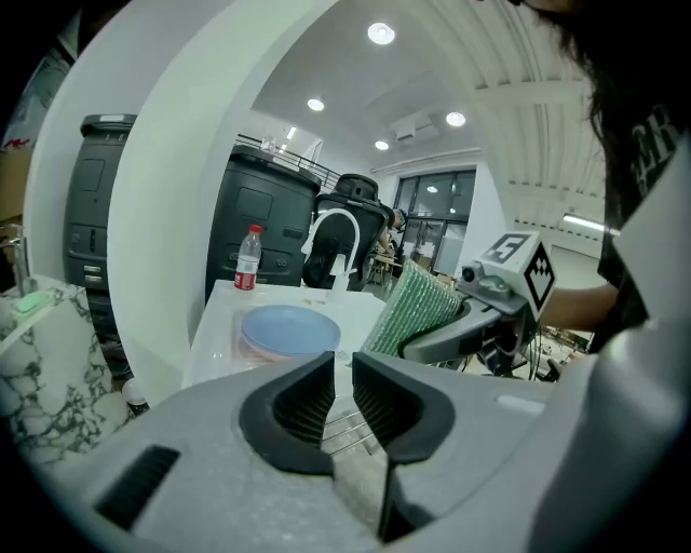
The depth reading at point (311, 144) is five hundred seventeen centimetres.
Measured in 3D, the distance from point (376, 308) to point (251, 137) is six hundred ninety-eight centimetres.
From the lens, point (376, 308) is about seventy-three centimetres away.
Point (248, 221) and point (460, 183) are six hundred sixty-two centimetres apart.
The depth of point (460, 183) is four hundred fifty-eight centimetres.
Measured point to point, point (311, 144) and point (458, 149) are five hundred fifteen centimetres apart.
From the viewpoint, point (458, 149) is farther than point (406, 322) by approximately three hundred sixty-six centimetres.
